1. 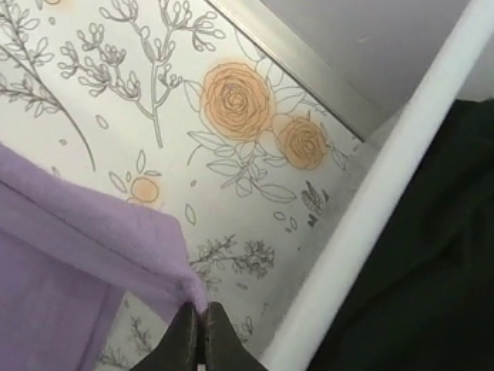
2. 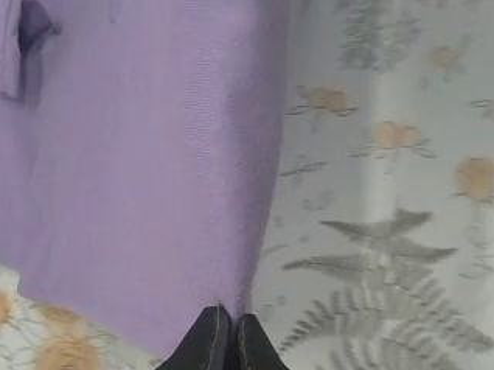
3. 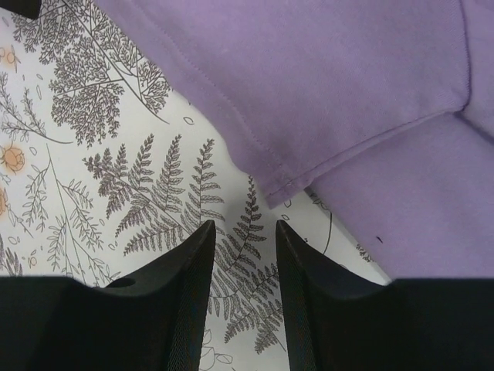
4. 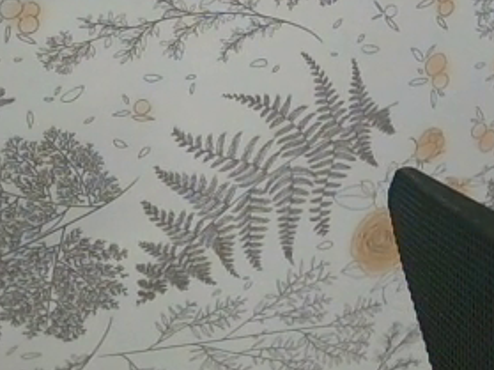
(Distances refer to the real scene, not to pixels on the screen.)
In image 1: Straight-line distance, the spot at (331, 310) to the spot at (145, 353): 4.5 inches.
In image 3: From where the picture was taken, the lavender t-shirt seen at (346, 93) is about 4.9 inches away.
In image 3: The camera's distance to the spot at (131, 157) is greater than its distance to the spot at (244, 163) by 1.0 inches.
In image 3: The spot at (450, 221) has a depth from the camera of 5.0 inches.
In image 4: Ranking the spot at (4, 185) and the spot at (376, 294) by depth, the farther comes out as the spot at (376, 294).
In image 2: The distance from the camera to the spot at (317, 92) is 11.6 inches.
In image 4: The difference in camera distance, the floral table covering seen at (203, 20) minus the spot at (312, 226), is -2.6 inches.
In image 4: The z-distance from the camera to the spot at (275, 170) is 13.7 inches.
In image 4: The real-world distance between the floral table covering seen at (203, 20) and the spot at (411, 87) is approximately 4.8 inches.
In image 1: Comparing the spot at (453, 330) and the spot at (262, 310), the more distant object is the spot at (262, 310).
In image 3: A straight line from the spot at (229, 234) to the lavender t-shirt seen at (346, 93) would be 3.6 inches long.
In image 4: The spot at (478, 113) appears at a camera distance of 15.1 inches.
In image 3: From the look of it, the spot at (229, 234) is 6.5 inches from the camera.
